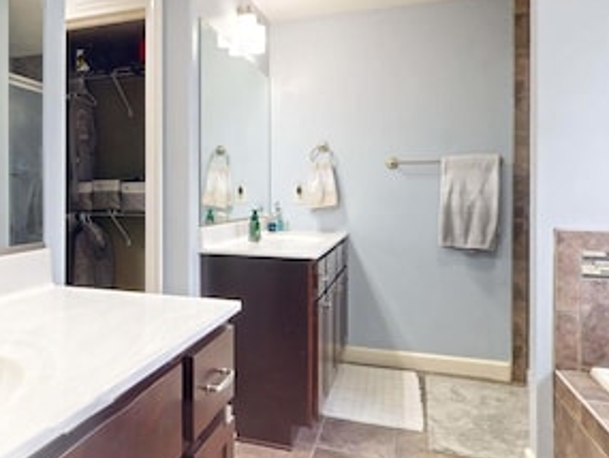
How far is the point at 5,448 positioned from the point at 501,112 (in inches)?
124

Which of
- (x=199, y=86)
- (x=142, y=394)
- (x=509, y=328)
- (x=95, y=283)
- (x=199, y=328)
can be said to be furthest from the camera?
(x=509, y=328)

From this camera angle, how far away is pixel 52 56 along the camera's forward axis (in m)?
1.20

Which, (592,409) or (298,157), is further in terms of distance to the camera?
(298,157)

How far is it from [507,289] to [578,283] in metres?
1.20

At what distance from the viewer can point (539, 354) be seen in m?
2.10

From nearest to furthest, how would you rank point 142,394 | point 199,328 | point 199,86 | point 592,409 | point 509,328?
point 142,394 → point 199,328 → point 592,409 → point 199,86 → point 509,328

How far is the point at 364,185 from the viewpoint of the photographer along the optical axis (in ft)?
10.9

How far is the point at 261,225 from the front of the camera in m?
3.12

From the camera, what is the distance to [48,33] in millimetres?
1180

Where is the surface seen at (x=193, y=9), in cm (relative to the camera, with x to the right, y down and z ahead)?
(-47, -92, 199)

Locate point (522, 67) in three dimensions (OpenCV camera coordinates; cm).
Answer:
(116, -92, 308)

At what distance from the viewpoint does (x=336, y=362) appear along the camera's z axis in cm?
291

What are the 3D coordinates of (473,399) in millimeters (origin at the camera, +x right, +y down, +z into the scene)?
(810, 859, 2938)

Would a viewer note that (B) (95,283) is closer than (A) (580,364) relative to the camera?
No

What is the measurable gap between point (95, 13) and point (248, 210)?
1363 millimetres

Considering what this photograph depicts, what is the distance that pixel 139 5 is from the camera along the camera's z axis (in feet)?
6.47

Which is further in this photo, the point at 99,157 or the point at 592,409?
the point at 99,157

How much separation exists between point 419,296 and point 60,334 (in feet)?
8.88

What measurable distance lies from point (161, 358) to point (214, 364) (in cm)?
26

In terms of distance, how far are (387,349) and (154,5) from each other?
7.96 ft

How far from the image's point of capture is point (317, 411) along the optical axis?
7.76ft

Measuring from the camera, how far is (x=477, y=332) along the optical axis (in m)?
3.26
